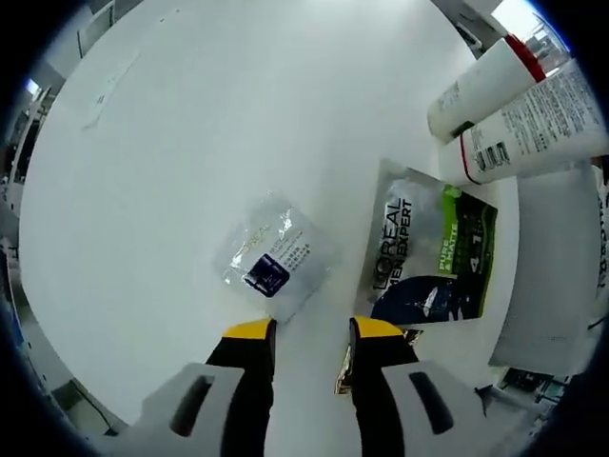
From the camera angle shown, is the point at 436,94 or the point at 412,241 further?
the point at 436,94

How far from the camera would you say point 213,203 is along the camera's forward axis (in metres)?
0.12

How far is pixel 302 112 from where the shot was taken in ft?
0.43

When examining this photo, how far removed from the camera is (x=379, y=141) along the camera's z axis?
13.6cm

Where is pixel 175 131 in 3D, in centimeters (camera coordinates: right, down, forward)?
(-10.7, -7.7, 12.1)

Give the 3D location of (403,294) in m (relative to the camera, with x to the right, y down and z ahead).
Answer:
(0.068, 0.048, 0.128)

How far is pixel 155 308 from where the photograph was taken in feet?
0.36

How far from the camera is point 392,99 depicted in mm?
142

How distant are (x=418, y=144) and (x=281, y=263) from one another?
0.472 ft

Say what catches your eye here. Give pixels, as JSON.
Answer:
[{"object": "small clear sachet", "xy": [271, 255]}]

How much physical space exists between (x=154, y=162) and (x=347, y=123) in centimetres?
15.4

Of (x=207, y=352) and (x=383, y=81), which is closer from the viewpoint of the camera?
(x=207, y=352)

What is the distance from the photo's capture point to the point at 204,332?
0.11 metres

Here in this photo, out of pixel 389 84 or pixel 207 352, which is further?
pixel 389 84

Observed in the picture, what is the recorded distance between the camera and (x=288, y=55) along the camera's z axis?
5.32 inches

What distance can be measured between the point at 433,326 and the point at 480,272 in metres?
0.07

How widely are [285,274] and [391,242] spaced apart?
0.241 feet

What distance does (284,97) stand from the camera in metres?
0.13
